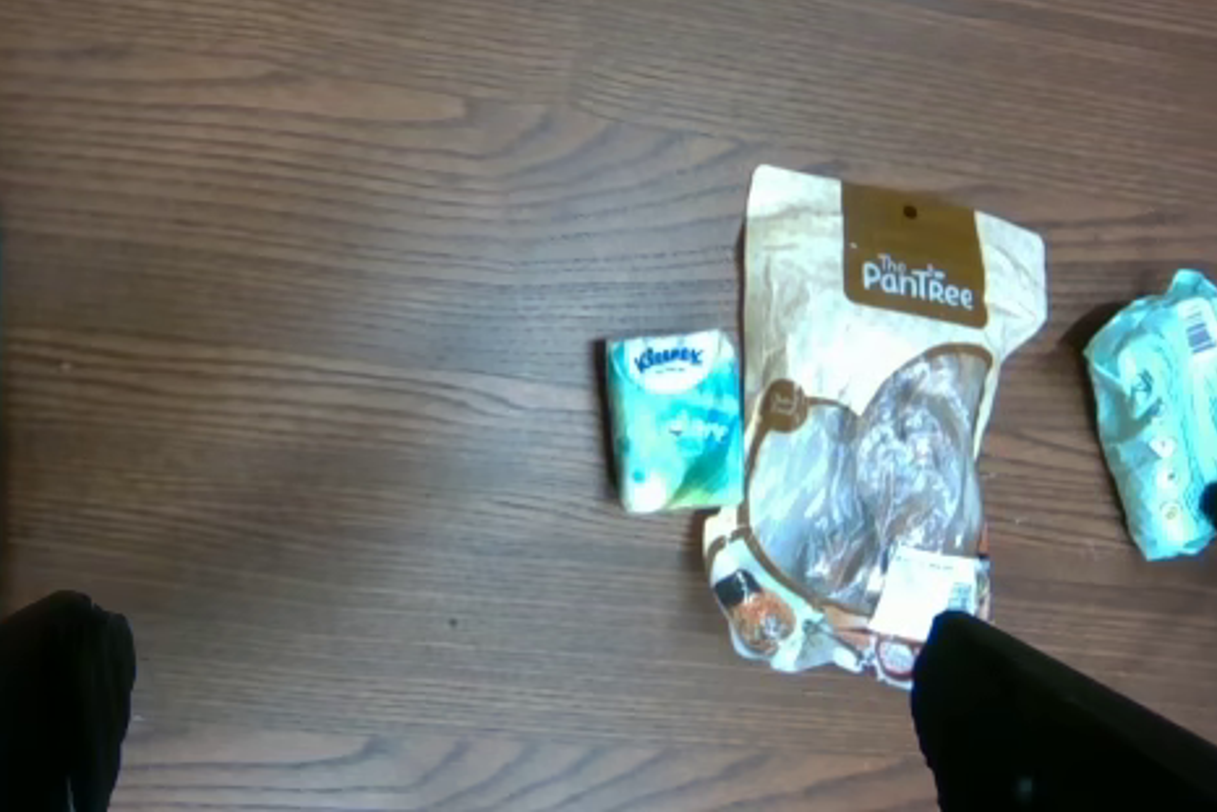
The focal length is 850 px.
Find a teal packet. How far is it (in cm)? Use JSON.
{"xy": [1184, 437], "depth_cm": 39.8}
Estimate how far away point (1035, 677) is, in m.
0.076
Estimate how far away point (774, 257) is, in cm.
38.8
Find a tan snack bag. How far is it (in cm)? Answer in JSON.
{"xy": [894, 280], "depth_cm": 38.3}
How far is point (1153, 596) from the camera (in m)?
0.426
